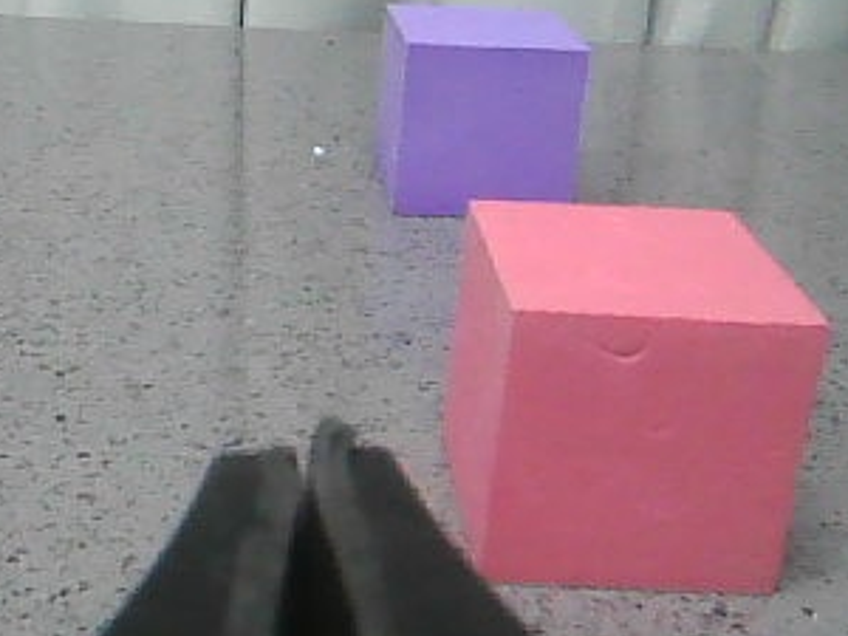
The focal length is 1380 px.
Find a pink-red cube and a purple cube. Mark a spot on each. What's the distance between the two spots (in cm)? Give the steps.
Pink-red cube: at (640, 351), depth ≈ 25.7 cm
Purple cube: at (481, 100), depth ≈ 45.6 cm
Offset in the image plane ≈ 6.4 cm
Depth offset = 45.6 - 25.7 = 19.9 cm
Total distance = √(offset in the image plane² + depth offset²) = √(6.4² + 19.9²) = 20.9 cm
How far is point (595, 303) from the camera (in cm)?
25.7
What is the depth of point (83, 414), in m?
0.330
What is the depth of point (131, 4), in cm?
71.8
